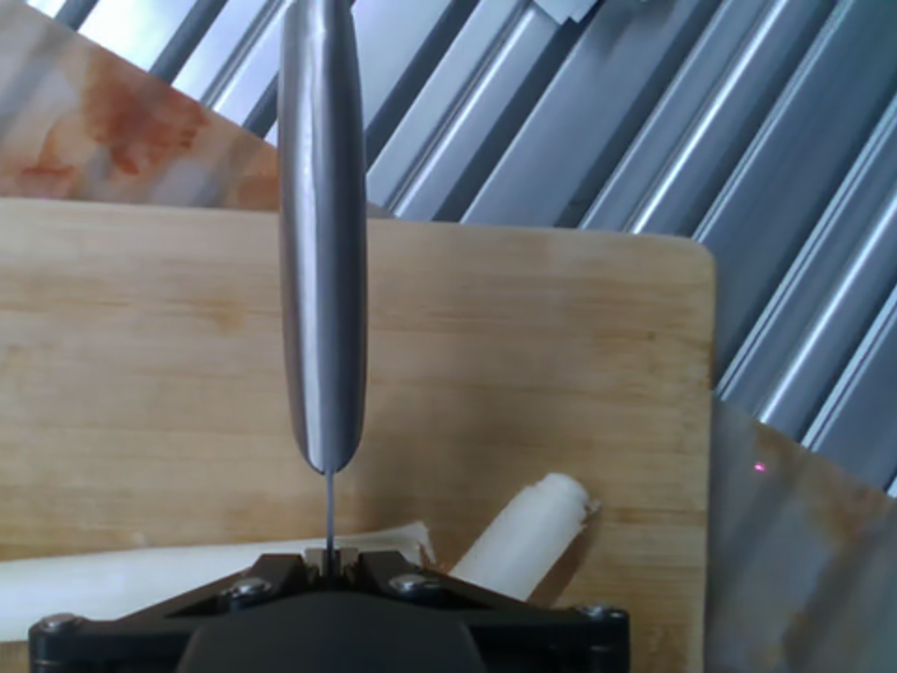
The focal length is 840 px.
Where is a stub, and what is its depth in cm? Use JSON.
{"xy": [529, 533], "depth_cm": 28.1}
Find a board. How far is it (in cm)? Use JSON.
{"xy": [25, 374], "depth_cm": 29.1}
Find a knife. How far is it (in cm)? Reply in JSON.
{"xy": [320, 243], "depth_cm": 15.5}
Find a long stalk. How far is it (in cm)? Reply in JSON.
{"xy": [118, 584], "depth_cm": 27.5}
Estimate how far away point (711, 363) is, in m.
0.30
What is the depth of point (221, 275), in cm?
29.6
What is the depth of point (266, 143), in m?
0.32
